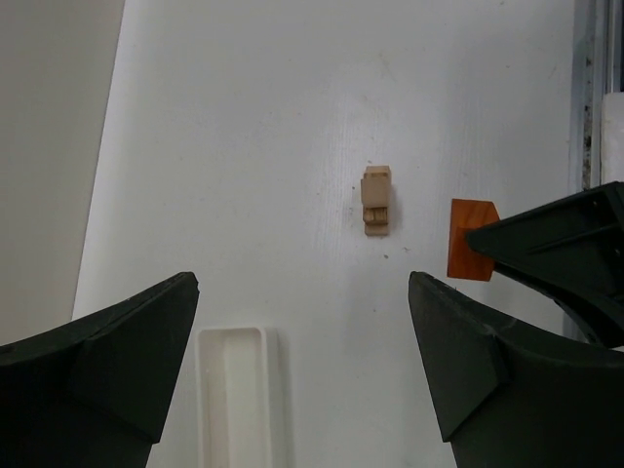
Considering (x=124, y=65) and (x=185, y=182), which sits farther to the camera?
(x=124, y=65)

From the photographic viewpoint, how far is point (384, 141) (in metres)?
0.51

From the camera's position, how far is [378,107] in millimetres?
521

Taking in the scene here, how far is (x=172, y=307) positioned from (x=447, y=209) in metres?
0.42

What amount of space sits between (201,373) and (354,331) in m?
0.20

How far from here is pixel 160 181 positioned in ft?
1.96

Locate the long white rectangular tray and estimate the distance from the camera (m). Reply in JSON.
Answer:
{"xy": [234, 389], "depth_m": 0.522}

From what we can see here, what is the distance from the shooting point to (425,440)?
0.46m

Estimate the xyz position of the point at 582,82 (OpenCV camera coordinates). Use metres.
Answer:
(0.326, -0.191, 0.460)

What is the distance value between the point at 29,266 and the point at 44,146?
0.568 ft

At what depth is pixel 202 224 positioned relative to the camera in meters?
0.57

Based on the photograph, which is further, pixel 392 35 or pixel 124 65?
pixel 124 65

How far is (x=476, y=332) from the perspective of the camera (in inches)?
3.39

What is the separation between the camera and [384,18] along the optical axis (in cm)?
53.4

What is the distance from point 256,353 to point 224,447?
0.424ft

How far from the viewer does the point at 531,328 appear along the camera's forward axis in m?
0.09

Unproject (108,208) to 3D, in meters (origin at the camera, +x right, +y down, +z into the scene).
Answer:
(-0.336, -0.051, 0.618)

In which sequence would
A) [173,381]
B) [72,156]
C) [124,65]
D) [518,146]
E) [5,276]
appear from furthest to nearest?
1. [124,65]
2. [72,156]
3. [5,276]
4. [518,146]
5. [173,381]
